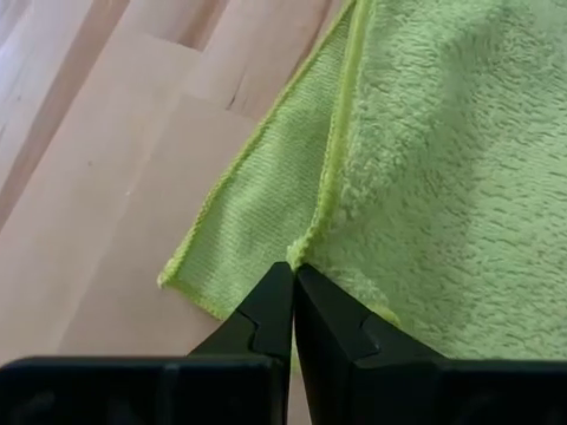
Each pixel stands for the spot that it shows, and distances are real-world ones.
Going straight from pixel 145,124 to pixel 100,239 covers 0.052 m.
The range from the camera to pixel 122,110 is 0.163 m.
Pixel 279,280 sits 0.090 m from the camera.
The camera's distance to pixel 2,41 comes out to 0.168 m.
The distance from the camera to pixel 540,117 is 0.158 m.
